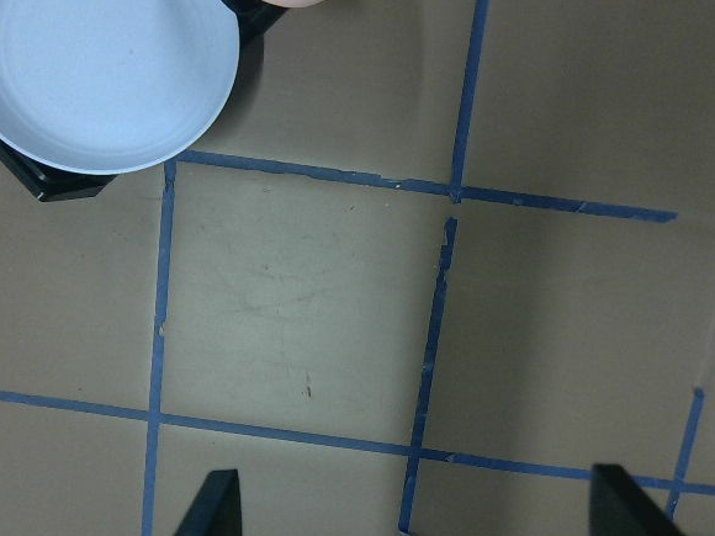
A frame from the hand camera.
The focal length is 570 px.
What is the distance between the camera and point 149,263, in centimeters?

Approximately 49.8 centimeters

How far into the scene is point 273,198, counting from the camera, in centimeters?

Approximately 48.3 centimeters

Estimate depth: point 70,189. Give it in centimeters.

Approximately 44.4 centimeters

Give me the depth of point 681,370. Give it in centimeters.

Approximately 49.2 centimeters

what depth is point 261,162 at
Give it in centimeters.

Approximately 47.8 centimeters

